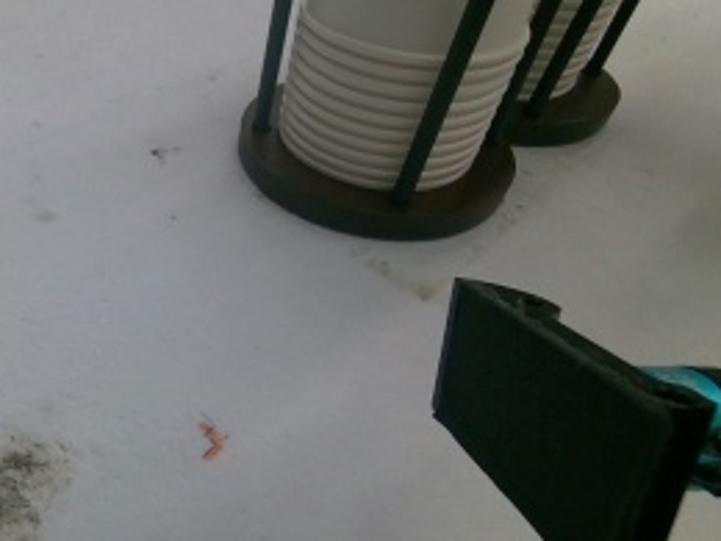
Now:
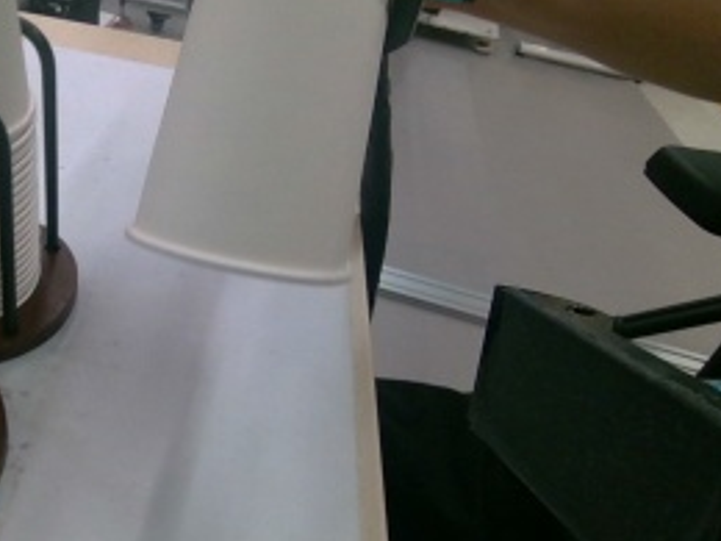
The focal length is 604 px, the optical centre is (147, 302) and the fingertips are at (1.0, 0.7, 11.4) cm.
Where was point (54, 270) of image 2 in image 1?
[591, 87]
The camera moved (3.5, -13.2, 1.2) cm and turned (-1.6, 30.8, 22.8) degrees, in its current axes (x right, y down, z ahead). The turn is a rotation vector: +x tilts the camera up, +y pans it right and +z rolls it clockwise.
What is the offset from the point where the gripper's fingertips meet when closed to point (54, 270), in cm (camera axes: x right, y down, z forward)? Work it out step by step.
In image 1: (591, 87)
Lens distortion: small
Without the rotation = (591, 87) rotated by (1.6, -30.8, -22.8) degrees = (118, 31)
Shift in y = 31 − 270 = -239 px
Pixels from centre = 31 − 302 = -271 px
Depth = (focal length × move down − pixels from centre × move ahead) ÷ shift = (604 × (-13.2) − (-271) × 1.2) ÷ (-239) = (-7972.8 − (-325.2)) ÷ (-239) = -7647.6 ÷ (-239) = 32.0 cm
Right of the camera = (x − centre x) × depth ÷ focal length = (54 − 147) × 32.0 ÷ 604 = -4.9 cm
Down from the camera = (y − centre y) × depth ÷ focal length = (270 − 302) × 32.0 ÷ 604 = -1.7 cm
From the fingertips = (right, down, depth) − fingertips = (-4.9, -1.7, 32.0) − (1.0, 0.7, 11.4) = (-5.9, -2.4, 20.6) cm
Is that point where the fingertips would close? no
